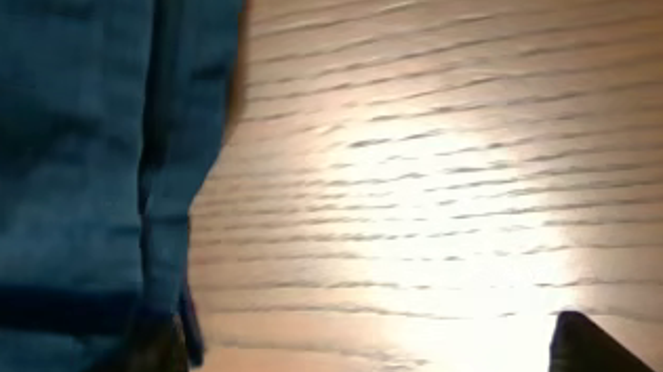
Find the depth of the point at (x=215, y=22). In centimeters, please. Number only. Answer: 17.2
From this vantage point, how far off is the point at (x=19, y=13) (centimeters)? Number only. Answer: 18.4
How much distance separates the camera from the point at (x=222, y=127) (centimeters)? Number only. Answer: 18.6
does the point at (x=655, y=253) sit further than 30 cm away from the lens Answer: No
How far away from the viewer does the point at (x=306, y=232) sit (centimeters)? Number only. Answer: 19.5
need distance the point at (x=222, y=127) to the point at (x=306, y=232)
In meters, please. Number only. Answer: 0.038
